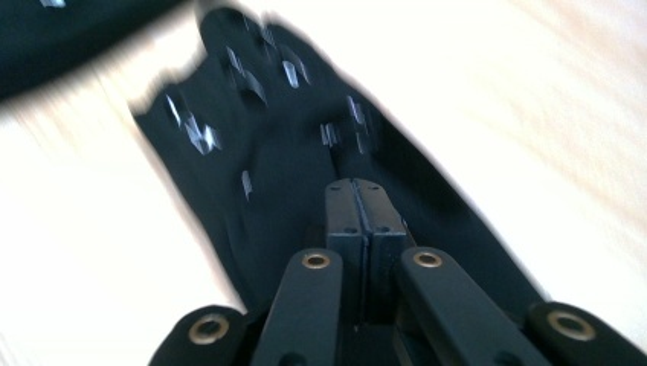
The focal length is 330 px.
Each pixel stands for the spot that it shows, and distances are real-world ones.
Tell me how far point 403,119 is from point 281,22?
96 mm

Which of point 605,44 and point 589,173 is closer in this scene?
point 589,173

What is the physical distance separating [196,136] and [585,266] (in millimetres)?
188

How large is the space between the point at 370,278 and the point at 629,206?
0.153 m

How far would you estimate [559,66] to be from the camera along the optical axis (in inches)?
7.50

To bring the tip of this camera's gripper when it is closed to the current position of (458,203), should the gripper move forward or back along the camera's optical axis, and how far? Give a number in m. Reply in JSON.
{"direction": "forward", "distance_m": 0.037}

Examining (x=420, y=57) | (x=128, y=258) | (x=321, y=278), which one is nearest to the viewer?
(x=321, y=278)

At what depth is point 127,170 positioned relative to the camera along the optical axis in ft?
0.508

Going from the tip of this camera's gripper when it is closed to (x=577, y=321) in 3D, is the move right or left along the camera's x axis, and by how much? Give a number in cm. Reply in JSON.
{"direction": "right", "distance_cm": 3.3}

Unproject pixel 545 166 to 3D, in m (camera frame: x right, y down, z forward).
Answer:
(0.109, -0.008, 0.161)

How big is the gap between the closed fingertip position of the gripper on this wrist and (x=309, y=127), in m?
0.070

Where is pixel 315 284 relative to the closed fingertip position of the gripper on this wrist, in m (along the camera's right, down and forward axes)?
(-0.010, 0.013, -0.050)

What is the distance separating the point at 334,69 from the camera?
183 mm

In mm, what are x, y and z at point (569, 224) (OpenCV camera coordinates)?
(113, 19, 150)

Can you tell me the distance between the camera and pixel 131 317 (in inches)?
5.05

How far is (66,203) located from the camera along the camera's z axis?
147 millimetres

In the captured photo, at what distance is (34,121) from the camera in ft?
0.540

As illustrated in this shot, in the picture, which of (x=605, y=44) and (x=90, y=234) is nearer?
(x=90, y=234)

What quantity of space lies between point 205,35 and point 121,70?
5.0 cm

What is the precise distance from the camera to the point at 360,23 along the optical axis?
200mm

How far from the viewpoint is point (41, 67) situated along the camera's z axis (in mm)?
175

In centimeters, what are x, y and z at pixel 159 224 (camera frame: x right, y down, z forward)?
(-7.1, 1.8, 14.4)

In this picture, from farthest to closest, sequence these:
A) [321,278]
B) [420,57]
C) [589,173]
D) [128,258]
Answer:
[420,57] → [589,173] → [128,258] → [321,278]

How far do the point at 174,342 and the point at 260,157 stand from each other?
0.117 m

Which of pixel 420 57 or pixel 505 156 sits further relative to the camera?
pixel 420 57

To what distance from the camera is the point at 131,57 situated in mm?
184
